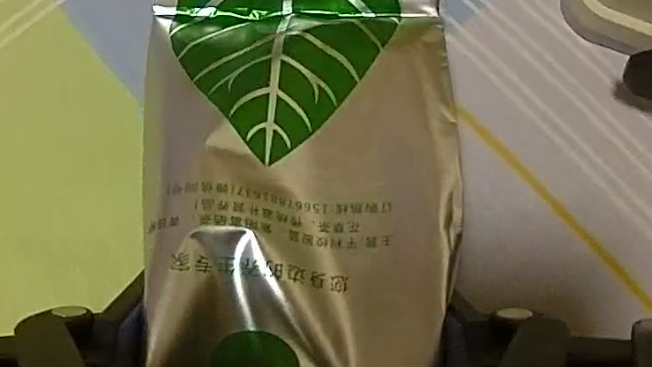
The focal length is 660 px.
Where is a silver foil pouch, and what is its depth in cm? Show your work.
Position in the image: (304, 195)
Opposite edges: (145, 211), (460, 225)
Span in pixels = √((460 - 145)² + (225 - 211)²) = 315 px
Real span ≈ 6.5 cm
Distance from the camera = focal length · real span / span in pixels = 660 · 6.5 / 315 = 13.6 cm
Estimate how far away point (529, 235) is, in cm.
17.8
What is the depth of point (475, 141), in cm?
18.9
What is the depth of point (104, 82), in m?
0.20
